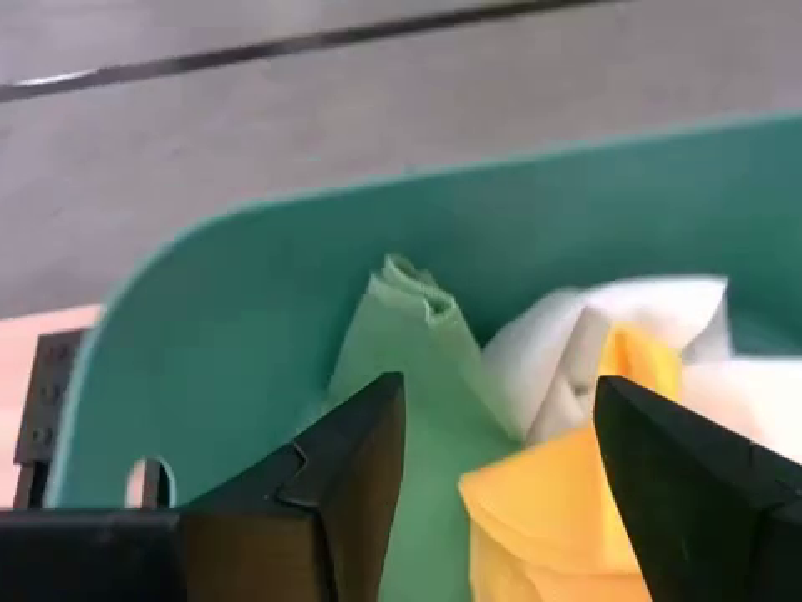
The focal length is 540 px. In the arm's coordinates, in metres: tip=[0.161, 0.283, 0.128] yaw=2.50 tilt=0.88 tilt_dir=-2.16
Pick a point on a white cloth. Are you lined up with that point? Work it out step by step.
White cloth: pixel (675, 301)
Where the gripper would land, going straight down: (506, 478)
Offset right in the image ≈ 0.057 m
Offset up in the image ≈ 0.052 m
Image right, in the arm's axes = (cos(yaw), sin(yaw)) = (cos(2.50), sin(2.50)) = (-0.801, 0.598)
Image up, in the arm's axes = (-sin(yaw), cos(yaw)) = (-0.598, -0.801)
Move = offset right · image right + offset up · image up = 0.057 · (-0.801, 0.598) + 0.052 · (-0.598, -0.801) = (-0.077, -0.008) m
Target = tip + move = (0.161, 0.283) + (-0.077, -0.008) = (0.084, 0.275) m
Distance to move = √((-0.077)² + (-0.008)²) = 0.077 m
Lined up (within 0.02 m)? 0.077 ≥ 0.02, so no
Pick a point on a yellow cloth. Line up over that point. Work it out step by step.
Yellow cloth: pixel (565, 502)
Where the gripper would land, going straight down: (506, 478)
Offset right in the image ≈ 0.017 m
Offset up in the image ≈ -0.009 m
Image right, in the arm's axes = (cos(yaw), sin(yaw)) = (cos(2.50), sin(2.50)) = (-0.801, 0.598)
Image up, in the arm's axes = (-sin(yaw), cos(yaw)) = (-0.598, -0.801)
Move = offset right · image right + offset up · image up = 0.017 · (-0.801, 0.598) + (-0.009) · (-0.598, -0.801) = (-0.008, 0.017) m
Target = tip + move = (0.161, 0.283) + (-0.008, 0.017) = (0.153, 0.300) m
Distance to move = √((-0.008)² + 0.017²) = 0.019 m
Lined up before the move (within 0.02 m)? 0.019 < 0.02, so yes
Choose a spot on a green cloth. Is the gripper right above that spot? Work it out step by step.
Green cloth: pixel (406, 358)
Where the gripper would land, going straight down: (506, 478)
Offset right in the image ≈ -0.034 m
Offset up in the image ≈ 0.043 m
Image right, in the arm's axes = (cos(yaw), sin(yaw)) = (cos(2.50), sin(2.50)) = (-0.801, 0.598)
Image up, in the arm's axes = (-sin(yaw), cos(yaw)) = (-0.598, -0.801)
Move = offset right · image right + offset up · image up = -0.034 · (-0.801, 0.598) + 0.043 · (-0.598, -0.801) = (0.002, -0.055) m
Target = tip + move = (0.161, 0.283) + (0.002, -0.055) = (0.163, 0.228) m
Distance to move = √(0.002² + (-0.055)²) = 0.055 m
Lined up (within 0.02 m)? 0.055 ≥ 0.02, so no
